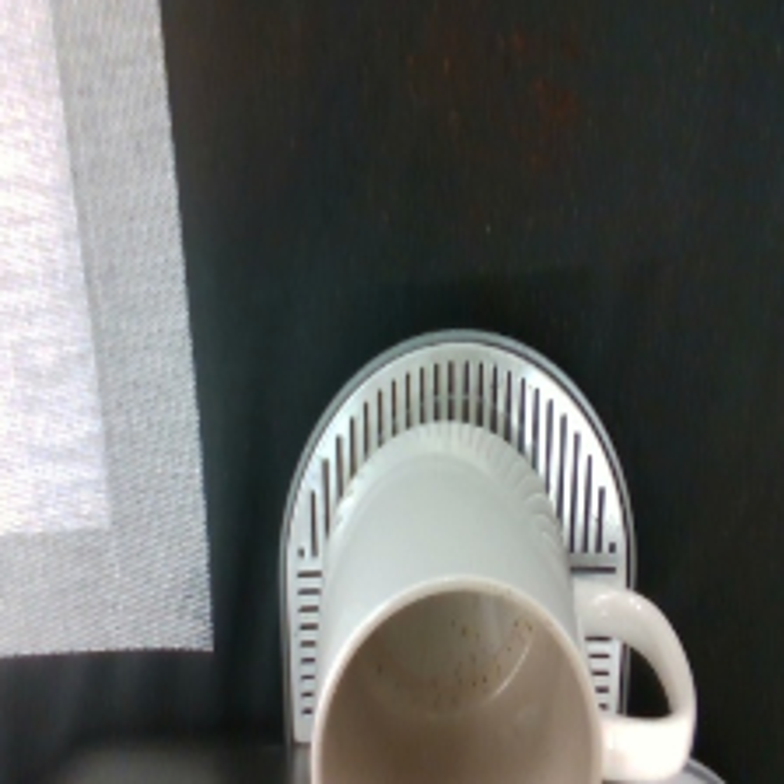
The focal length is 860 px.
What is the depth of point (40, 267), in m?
0.357
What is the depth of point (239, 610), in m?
0.391
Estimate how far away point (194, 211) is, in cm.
35.1
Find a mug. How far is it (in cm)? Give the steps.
Location: (456, 621)
Edges: (323, 603), (649, 603)
Size in pixels = 649 - 323 = 326 px
Real size: about 12.7 cm
Distance from the camera = focal length * real size / size in pixels = 860 * 12.7 / 326 = 33.5 cm
